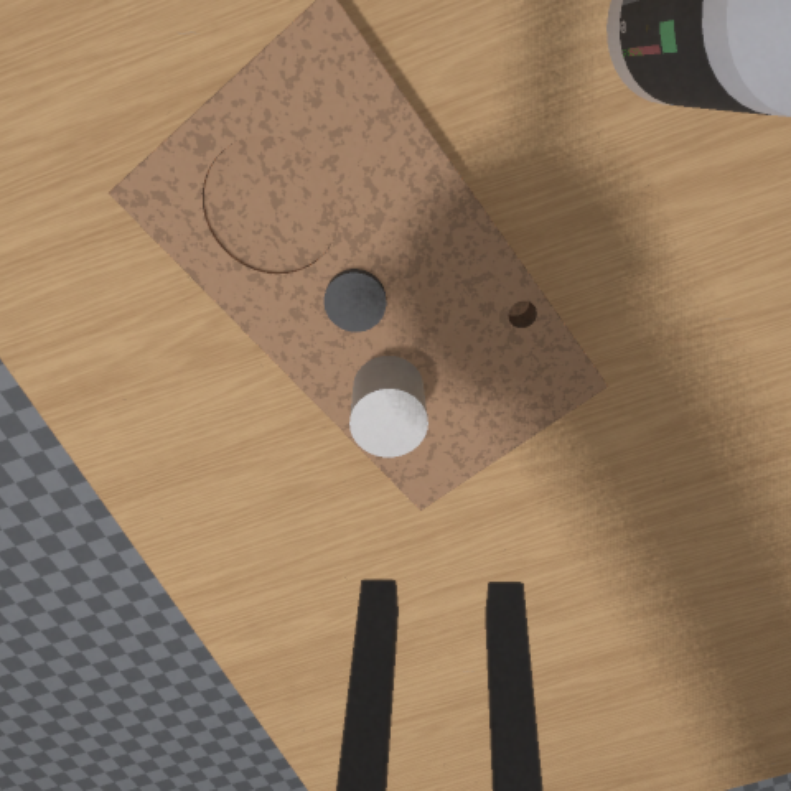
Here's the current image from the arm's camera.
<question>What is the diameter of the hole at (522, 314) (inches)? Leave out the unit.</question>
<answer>0.5</answer>
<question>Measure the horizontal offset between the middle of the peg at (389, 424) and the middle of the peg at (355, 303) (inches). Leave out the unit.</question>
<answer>1.7</answer>
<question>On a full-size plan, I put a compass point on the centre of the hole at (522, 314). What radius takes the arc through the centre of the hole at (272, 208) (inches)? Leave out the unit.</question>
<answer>4.4</answer>
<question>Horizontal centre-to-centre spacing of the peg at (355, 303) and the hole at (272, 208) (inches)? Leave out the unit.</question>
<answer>1.9</answer>
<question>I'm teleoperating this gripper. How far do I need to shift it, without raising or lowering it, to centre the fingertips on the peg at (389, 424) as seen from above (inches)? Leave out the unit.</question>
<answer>1.4</answer>
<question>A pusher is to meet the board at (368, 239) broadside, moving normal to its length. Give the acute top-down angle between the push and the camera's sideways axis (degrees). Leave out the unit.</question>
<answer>36</answer>
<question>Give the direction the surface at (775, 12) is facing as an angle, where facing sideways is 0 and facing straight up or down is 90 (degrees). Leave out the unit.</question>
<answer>31</answer>
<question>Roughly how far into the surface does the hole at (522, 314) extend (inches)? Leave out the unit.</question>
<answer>0.6</answer>
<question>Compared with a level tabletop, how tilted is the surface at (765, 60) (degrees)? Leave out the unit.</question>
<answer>59</answer>
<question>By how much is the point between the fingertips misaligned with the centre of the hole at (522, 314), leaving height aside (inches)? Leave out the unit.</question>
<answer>1.9</answer>
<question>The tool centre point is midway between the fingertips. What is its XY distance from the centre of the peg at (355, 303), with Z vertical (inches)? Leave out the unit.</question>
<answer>1.0</answer>
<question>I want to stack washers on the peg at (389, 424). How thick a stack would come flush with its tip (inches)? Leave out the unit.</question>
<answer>1.3</answer>
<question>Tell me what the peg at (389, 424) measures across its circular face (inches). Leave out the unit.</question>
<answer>1.3</answer>
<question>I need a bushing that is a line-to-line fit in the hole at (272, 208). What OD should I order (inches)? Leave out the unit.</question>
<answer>2.1</answer>
